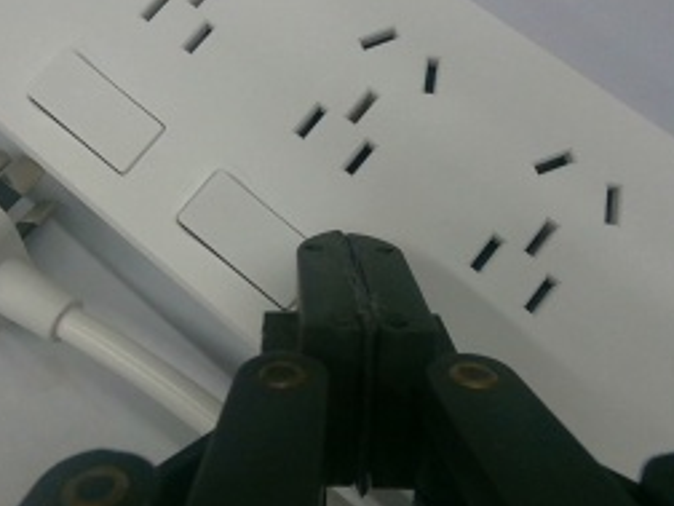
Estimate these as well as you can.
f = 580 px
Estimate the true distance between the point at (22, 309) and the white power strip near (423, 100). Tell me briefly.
I get 9.1 cm.
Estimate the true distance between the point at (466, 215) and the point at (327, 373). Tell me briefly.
I get 5.7 cm.
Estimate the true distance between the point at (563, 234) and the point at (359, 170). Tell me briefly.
I get 4.1 cm.
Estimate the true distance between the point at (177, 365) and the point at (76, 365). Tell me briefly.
I get 2.5 cm.
